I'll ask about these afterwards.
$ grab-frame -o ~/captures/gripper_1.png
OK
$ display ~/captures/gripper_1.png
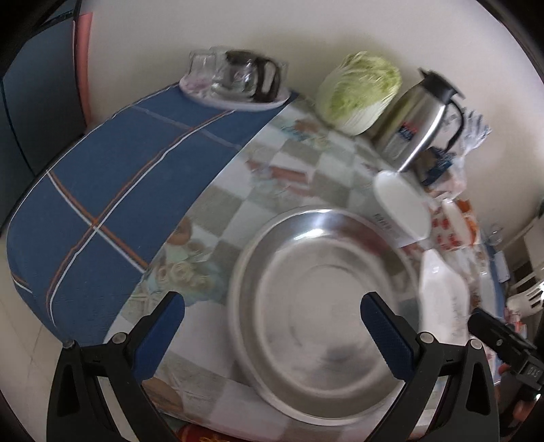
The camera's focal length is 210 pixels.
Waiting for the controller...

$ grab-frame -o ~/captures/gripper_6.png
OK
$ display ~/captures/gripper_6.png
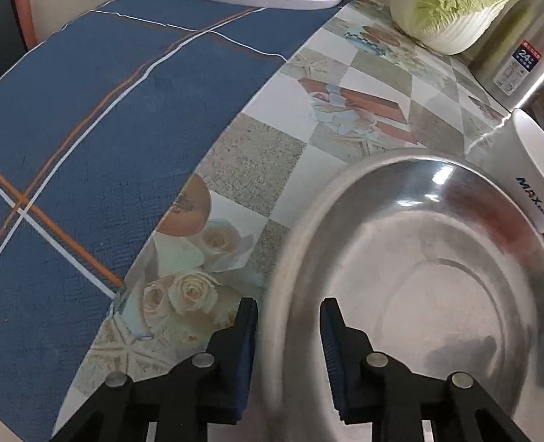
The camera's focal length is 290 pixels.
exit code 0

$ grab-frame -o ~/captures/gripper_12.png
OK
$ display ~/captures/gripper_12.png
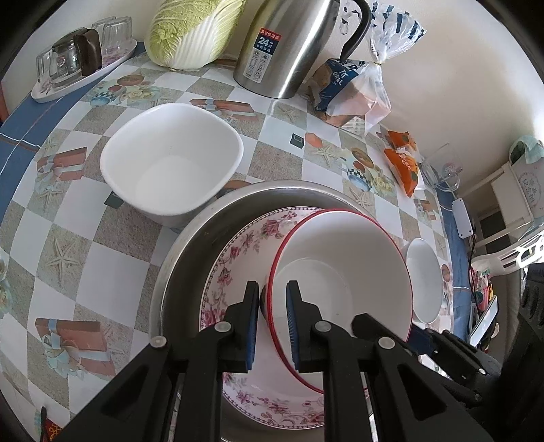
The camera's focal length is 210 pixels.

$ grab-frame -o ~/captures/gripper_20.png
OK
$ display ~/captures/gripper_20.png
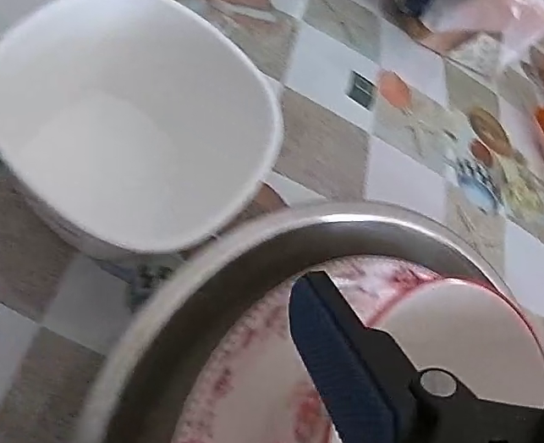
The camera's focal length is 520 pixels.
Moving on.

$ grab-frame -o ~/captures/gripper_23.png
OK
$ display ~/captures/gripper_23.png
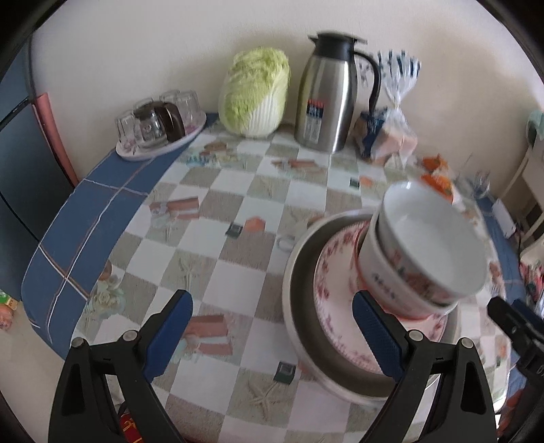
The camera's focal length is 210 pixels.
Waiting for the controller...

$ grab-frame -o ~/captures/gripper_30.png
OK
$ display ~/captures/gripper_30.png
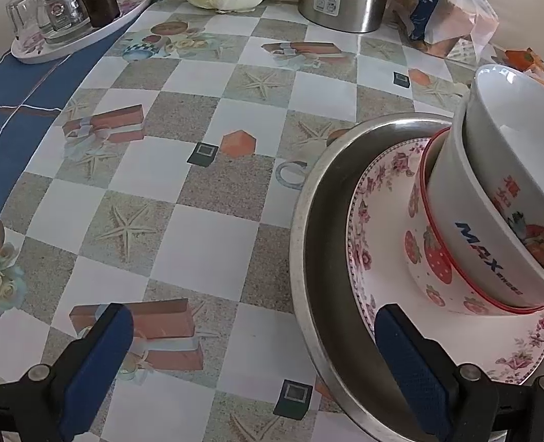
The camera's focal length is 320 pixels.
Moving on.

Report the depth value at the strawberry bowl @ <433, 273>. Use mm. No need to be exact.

142mm.

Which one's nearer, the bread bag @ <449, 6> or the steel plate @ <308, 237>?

The steel plate.

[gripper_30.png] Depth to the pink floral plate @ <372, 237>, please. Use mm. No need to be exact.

191mm.

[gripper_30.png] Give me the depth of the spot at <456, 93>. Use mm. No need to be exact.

321mm.

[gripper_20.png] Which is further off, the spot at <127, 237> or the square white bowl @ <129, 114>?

The square white bowl @ <129, 114>.

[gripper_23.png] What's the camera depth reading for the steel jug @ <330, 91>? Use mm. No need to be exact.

331mm.

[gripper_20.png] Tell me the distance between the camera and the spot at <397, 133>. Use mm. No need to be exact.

341mm.

